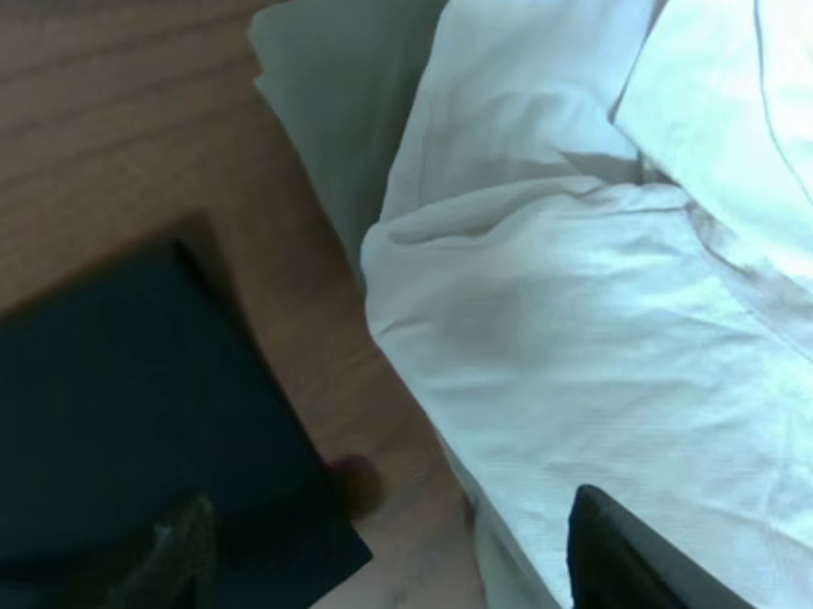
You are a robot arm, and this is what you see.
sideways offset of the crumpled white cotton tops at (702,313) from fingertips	0.081 m right.
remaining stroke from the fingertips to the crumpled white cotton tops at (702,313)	0.074 m.
